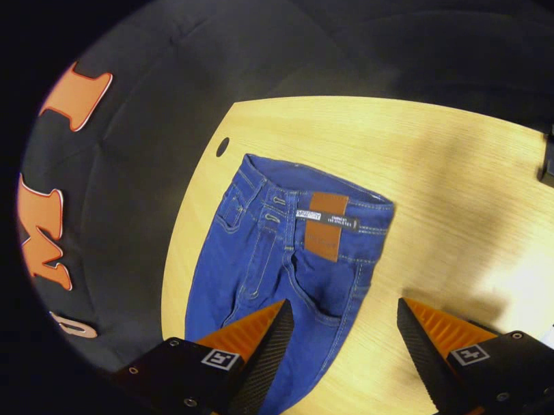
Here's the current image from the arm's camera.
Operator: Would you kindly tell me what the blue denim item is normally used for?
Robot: Wearing on the legs
Operator: Which sits further from the lens, the point at (314, 251) or the point at (436, 323)?
Robot: The point at (314, 251)
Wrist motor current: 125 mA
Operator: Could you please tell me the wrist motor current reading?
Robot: The wrist motor current reading is 125 mA.
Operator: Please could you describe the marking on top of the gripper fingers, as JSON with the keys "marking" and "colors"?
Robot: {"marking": "square fiducial tag", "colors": ["black", "white"]}
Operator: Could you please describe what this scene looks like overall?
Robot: A pair of blue denim jeans lies on a light wooden surface, seen through a wide-angle camera. Two black and orange gripper fingers reach in from the bottom of the view. Dark material with large orange letter-like shapes fills the left side.
